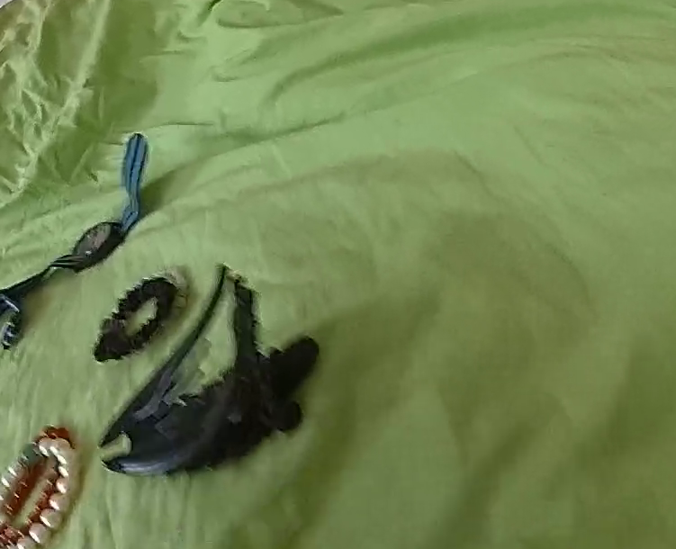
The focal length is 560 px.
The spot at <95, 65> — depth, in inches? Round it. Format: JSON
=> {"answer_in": 16}
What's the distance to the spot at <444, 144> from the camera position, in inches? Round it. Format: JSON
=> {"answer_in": 11}
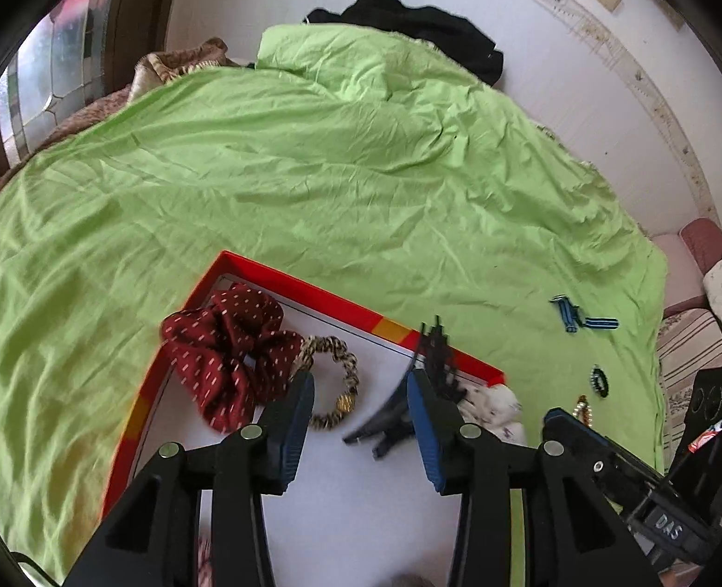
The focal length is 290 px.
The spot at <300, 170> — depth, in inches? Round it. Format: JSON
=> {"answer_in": 12}
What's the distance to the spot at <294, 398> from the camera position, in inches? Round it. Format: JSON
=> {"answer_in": 4}
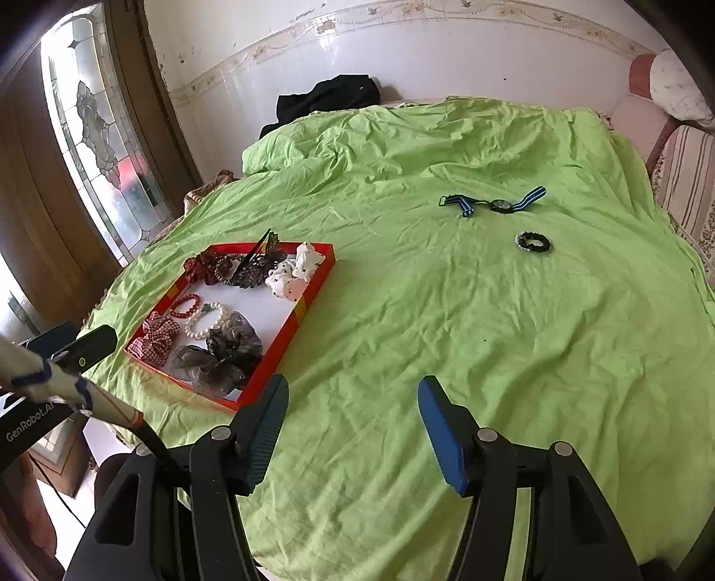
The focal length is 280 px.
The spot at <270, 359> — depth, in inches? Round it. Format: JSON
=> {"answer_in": 11}
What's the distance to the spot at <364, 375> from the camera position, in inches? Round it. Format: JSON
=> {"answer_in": 10}
